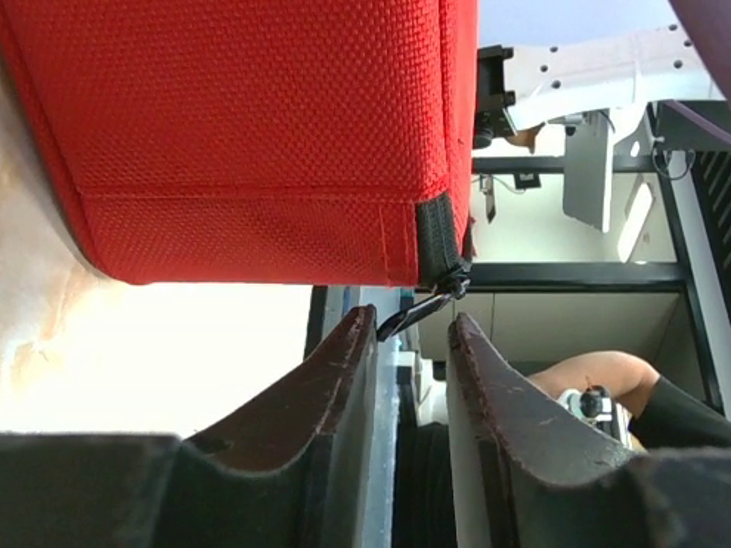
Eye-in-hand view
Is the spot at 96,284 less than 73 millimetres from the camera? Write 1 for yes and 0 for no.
0
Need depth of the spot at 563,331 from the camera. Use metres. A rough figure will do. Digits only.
5.14
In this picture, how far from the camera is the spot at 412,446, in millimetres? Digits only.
1084
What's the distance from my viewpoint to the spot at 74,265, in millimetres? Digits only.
161
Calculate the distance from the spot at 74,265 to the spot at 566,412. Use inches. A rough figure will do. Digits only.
5
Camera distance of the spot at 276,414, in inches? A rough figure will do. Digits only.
3
